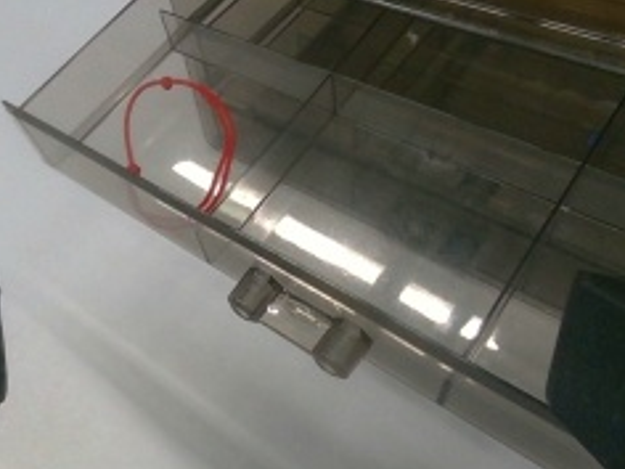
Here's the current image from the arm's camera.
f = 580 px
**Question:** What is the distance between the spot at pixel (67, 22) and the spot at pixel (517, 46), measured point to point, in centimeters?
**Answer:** 29.7 cm.

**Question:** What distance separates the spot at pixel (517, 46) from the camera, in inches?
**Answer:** 6.2 in.

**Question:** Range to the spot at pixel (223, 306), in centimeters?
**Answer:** 23.3 cm.

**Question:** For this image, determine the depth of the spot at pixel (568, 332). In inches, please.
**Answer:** 3.7 in.

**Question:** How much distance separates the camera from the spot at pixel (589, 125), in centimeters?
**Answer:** 16.2 cm.

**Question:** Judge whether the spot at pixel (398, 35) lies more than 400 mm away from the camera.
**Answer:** No.

